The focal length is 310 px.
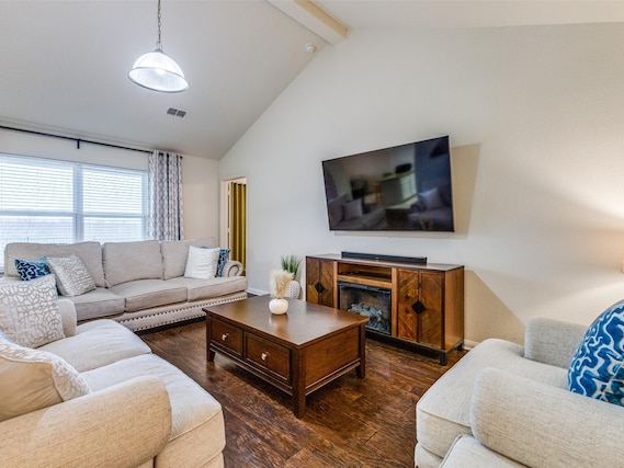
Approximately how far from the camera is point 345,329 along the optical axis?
2142mm

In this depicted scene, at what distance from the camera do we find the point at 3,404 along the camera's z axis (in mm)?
867

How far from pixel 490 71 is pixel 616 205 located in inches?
57.1

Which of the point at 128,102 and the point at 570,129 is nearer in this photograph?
the point at 570,129

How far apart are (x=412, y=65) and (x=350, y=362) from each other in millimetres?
2938

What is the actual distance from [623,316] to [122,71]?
4623 millimetres

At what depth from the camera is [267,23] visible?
3428mm

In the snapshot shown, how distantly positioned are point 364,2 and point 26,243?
4121 millimetres

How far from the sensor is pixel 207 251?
4.05 metres

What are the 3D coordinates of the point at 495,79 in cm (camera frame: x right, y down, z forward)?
(159, -134, 264)

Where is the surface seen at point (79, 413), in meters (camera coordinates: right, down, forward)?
(-0.67, 0.51, 0.89)

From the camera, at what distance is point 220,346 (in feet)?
8.10

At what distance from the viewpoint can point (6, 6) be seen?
2707 millimetres

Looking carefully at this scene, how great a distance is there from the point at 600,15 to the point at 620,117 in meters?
0.71

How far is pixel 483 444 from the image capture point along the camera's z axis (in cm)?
101

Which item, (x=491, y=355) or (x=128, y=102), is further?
(x=128, y=102)

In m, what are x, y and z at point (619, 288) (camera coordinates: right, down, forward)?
(2.19, 0.39, 2.16)

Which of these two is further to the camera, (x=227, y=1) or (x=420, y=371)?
(x=227, y=1)

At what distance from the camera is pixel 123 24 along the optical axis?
306 cm

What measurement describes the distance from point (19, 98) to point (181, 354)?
3.51 metres

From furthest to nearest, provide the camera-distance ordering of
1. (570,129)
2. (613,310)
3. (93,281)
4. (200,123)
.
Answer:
(200,123) → (93,281) → (570,129) → (613,310)

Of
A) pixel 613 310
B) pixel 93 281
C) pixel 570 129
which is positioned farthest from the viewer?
pixel 93 281

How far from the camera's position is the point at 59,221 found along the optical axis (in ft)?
14.2
